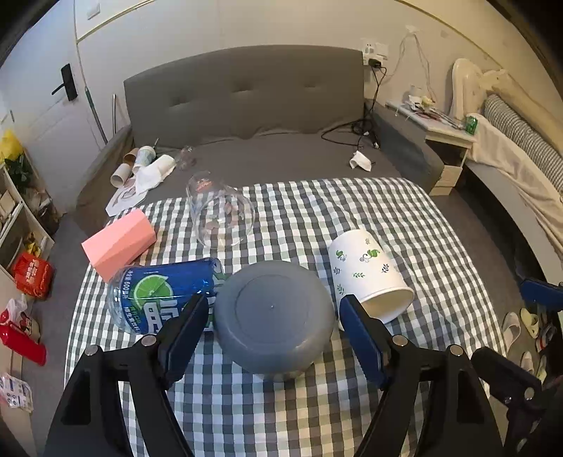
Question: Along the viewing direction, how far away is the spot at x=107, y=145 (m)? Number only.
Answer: 0.742

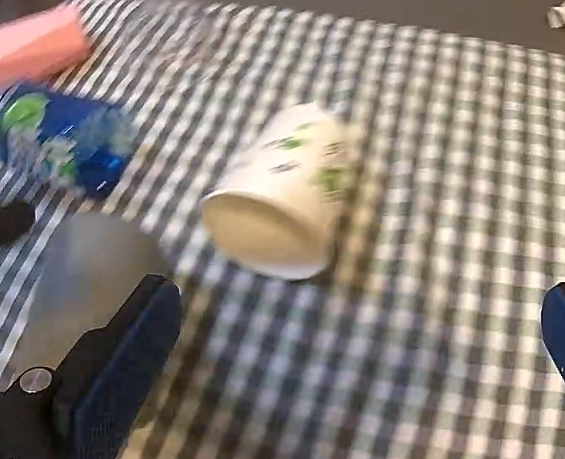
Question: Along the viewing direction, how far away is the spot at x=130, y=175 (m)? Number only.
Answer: 0.331

